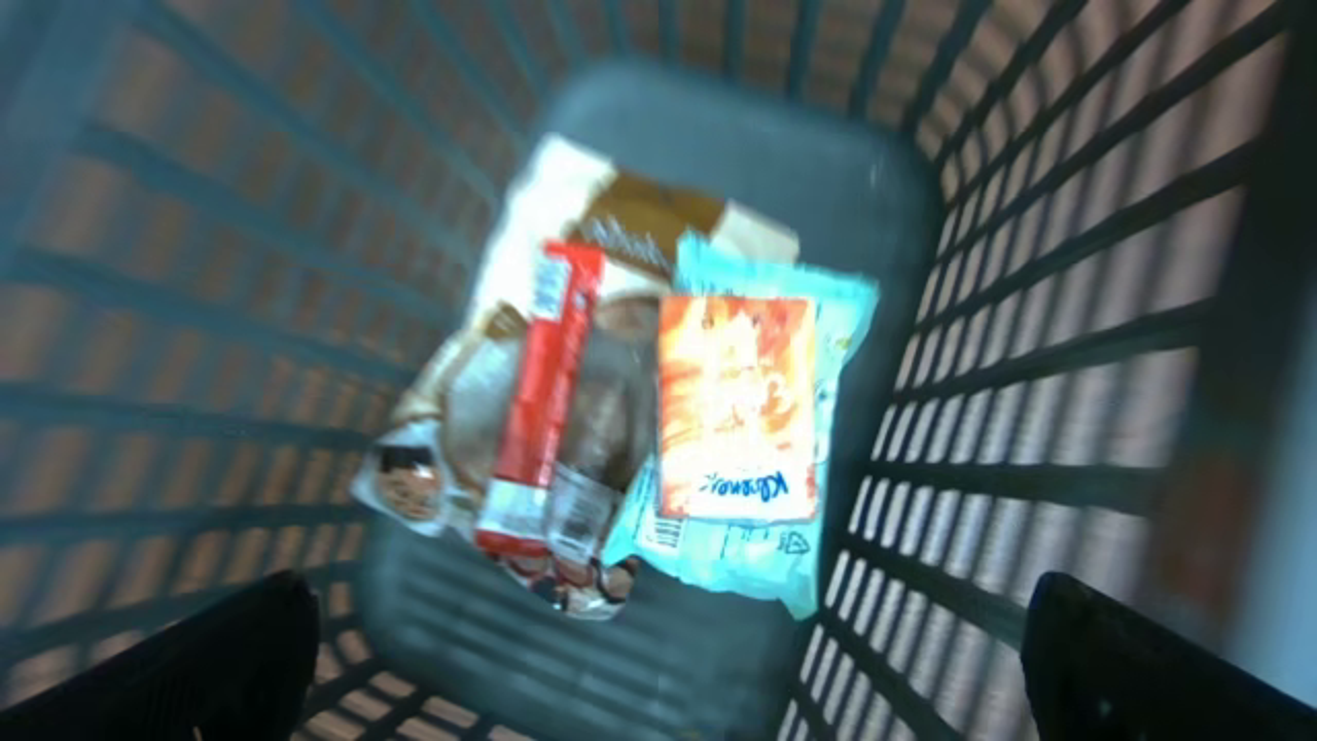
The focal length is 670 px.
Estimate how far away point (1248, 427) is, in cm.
11.8
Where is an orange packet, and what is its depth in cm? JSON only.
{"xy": [733, 340], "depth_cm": 22.5}
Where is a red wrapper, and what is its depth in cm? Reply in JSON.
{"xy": [509, 525], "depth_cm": 31.8}
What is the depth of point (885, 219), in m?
0.360
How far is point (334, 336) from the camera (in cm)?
28.0
